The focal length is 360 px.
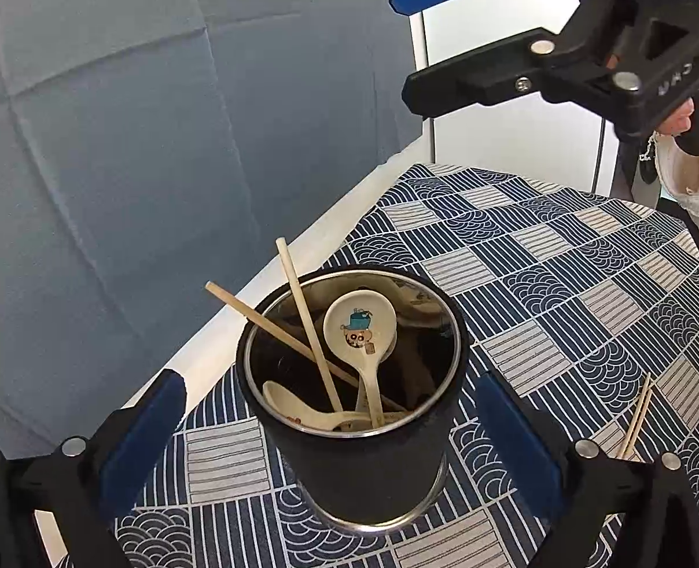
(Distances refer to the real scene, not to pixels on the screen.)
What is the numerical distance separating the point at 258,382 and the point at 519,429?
0.364 ft

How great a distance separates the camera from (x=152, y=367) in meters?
0.338

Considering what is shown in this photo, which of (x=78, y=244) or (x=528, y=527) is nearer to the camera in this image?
(x=528, y=527)

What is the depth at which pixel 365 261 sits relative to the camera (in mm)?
459

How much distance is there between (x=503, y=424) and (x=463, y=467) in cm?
19.4

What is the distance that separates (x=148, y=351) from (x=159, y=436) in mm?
290

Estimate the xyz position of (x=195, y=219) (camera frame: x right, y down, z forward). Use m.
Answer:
(-0.159, -0.066, 0.340)

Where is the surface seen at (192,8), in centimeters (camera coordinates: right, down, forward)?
(-15.0, -27.2, 24.7)

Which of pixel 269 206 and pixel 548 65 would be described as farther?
pixel 269 206

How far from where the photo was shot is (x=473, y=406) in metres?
0.289

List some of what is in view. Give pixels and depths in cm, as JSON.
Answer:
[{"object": "black utensil holder", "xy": [358, 474], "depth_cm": 14.0}, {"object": "cartoon spoon", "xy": [361, 330], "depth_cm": 19.8}]

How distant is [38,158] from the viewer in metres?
0.179

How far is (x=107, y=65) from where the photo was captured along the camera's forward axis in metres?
0.201

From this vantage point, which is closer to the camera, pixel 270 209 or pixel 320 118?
pixel 270 209

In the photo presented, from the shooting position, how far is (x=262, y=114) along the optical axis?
1.241 feet

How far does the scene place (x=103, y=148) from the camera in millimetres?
228

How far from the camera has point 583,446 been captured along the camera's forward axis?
6.7cm

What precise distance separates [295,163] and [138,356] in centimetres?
31.6
